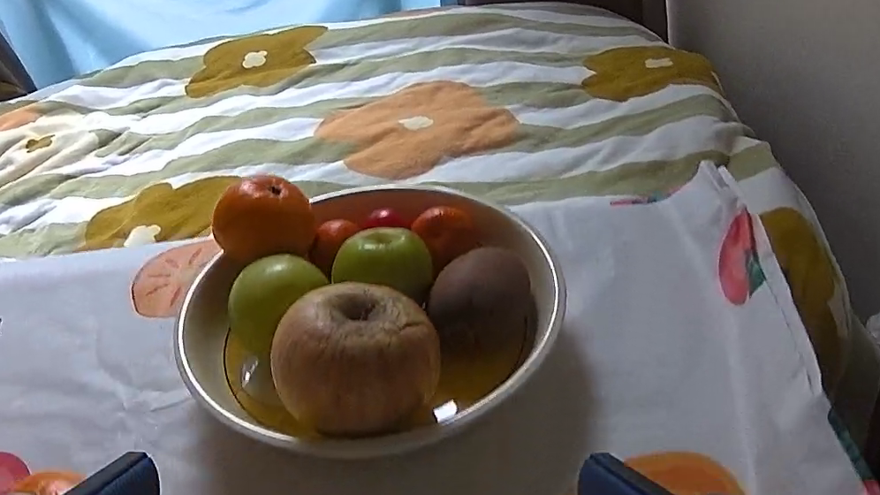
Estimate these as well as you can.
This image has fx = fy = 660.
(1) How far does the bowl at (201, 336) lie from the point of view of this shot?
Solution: approximately 13.7 inches
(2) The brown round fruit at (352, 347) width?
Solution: approximately 2.8 inches
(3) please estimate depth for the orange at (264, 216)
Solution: approximately 13.8 inches
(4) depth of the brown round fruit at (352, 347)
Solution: approximately 10.2 inches
